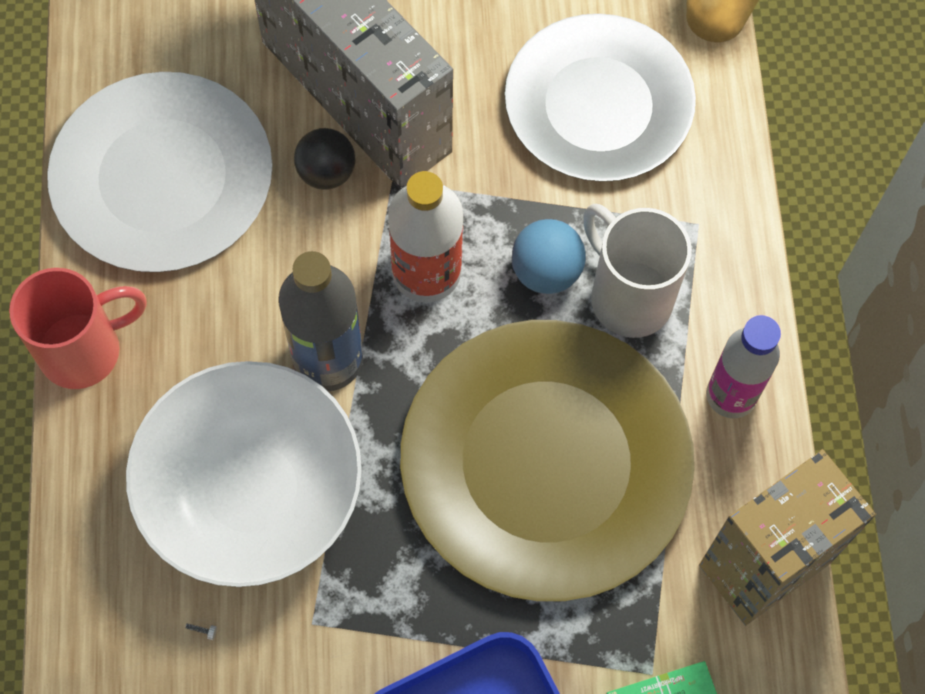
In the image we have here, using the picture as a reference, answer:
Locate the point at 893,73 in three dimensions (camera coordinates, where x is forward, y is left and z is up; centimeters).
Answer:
(252.3, -66.4, 42.2)

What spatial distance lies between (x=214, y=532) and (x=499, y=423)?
264mm

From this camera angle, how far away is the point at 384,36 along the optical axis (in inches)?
55.40

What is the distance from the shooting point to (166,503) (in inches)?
54.93

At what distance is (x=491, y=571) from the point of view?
1.379m

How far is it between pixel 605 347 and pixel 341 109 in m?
0.330

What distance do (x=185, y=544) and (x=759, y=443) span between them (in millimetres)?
506

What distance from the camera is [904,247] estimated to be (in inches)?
81.53

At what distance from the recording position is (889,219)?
2130 mm

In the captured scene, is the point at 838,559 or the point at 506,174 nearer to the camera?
the point at 506,174

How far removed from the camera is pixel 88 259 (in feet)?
4.907

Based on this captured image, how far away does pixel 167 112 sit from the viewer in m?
1.544

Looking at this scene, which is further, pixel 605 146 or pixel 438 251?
pixel 605 146

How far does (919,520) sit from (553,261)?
85.6cm

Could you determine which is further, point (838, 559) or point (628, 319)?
point (838, 559)

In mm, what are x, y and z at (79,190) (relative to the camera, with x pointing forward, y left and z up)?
(1509, 354, 144)

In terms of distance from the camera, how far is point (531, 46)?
156.2 centimetres
